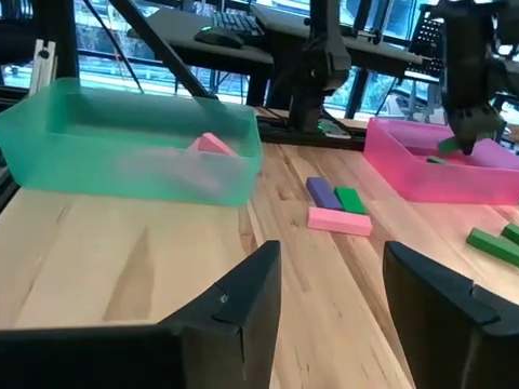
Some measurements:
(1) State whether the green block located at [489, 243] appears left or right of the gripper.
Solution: right
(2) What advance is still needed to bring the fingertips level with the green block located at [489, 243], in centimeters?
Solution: 29.3
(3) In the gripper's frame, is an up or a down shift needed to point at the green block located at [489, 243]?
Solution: down
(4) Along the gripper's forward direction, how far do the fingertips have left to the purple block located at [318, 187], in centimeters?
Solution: 34.3
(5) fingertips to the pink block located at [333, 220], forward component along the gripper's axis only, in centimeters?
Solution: 27.0
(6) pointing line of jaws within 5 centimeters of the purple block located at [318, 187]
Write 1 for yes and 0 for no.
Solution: 0
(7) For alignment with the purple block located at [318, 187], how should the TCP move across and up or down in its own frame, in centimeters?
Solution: right: 0.2; down: 9.9
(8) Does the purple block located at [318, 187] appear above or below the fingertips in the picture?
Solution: above
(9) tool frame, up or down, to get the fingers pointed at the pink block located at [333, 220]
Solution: down
